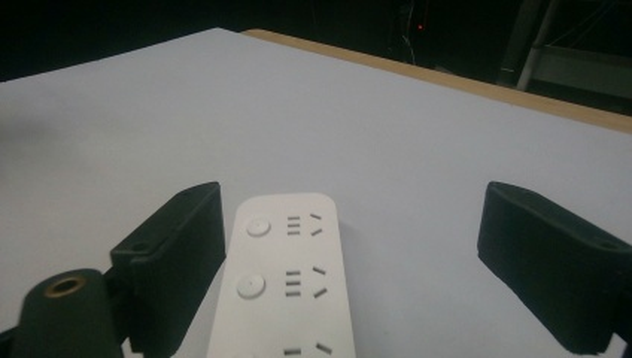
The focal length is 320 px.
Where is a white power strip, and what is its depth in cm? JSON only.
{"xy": [282, 315], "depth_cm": 15.6}
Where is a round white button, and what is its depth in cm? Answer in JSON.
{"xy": [251, 287], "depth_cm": 16.7}
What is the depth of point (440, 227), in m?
0.24
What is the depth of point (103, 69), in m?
0.51
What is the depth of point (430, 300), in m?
0.20
